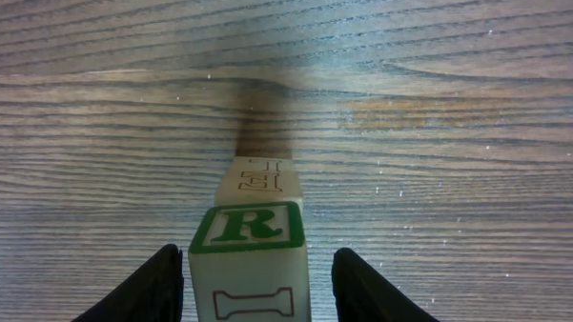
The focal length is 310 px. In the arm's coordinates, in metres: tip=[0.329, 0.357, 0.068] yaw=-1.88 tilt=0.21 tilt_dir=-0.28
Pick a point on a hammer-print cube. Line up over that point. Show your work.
Hammer-print cube: at (247, 249)
Going straight down, the gripper lands at: (264, 262)
Gap right in the picture ≈ -0.003 m
Gap up in the picture ≈ 0.014 m
Picture right, in the arm's axes = (cos(yaw), sin(yaw)) = (cos(-1.88), sin(-1.88)) = (-0.304, -0.953)
Picture up, in the arm's axes = (-sin(yaw), cos(yaw)) = (0.953, -0.304)
Move = gap right × picture right + gap up × picture up = -0.003 × (-0.304, -0.953) + 0.014 × (0.953, -0.304) = (0.014, -0.001) m
Goal = tip + move = (0.329, 0.357) + (0.014, -0.001) = (0.343, 0.356) m
Length of the move = √(0.014² + (-0.001)²) = 0.014 m
Lined up before the move (within 0.02 m)? 0.014 < 0.02, so yes
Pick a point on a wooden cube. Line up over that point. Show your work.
Wooden cube: at (260, 180)
Going straight down, the gripper lands at: (264, 262)
Gap right in the picture ≈ -0.001 m
Gap up in the picture ≈ 0.017 m
Picture right, in the arm's axes = (cos(yaw), sin(yaw)) = (cos(-1.88), sin(-1.88)) = (-0.304, -0.953)
Picture up, in the arm's axes = (-sin(yaw), cos(yaw)) = (0.953, -0.304)
Move = gap right × picture right + gap up × picture up = -0.001 × (-0.304, -0.953) + 0.017 × (0.953, -0.304) = (0.017, -0.004) m
Goal = tip + move = (0.329, 0.357) + (0.017, -0.004) = (0.346, 0.353) m
Length of the move = √(0.017² + (-0.004)²) = 0.017 m
Lined up before the move (within 0.02 m)? 0.017 < 0.02, so yes
